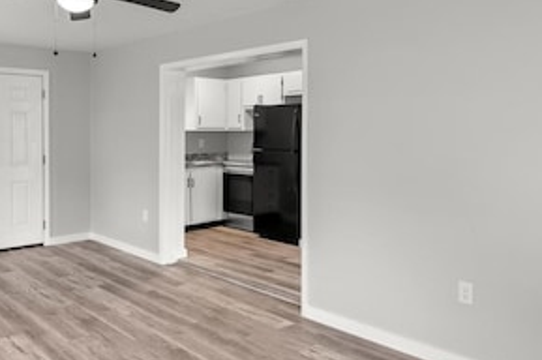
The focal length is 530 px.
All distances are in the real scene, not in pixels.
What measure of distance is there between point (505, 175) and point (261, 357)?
1.73 m

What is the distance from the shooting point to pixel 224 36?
4507 millimetres

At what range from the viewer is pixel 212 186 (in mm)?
7332

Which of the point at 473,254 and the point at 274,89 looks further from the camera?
the point at 274,89

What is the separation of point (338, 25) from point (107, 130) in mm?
3350

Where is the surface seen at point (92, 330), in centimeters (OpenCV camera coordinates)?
(-122, 101, 358)

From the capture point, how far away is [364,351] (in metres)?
3.49

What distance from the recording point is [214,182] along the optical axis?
7347mm

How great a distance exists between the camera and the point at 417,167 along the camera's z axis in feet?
11.0

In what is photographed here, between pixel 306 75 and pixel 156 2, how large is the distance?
4.48ft

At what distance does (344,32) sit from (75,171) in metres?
3.90

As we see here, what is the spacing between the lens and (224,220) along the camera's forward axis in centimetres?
757

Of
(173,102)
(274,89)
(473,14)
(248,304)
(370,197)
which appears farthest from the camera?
(274,89)

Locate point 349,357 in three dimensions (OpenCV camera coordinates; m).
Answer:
(0.45, 1.05, 3.39)

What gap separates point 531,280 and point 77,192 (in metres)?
4.90

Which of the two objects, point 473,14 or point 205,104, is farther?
point 205,104

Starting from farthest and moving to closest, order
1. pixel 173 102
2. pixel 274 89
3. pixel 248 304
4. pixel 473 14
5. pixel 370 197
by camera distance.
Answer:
pixel 274 89 > pixel 173 102 > pixel 248 304 > pixel 370 197 > pixel 473 14

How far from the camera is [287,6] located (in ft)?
13.1

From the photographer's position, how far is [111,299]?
4.26 m

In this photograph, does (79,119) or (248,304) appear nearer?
(248,304)

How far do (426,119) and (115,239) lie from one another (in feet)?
13.1

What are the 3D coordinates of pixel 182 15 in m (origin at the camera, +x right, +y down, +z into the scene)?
(-0.75, -1.39, 4.34)

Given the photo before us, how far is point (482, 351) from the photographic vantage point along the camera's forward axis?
3.17 meters
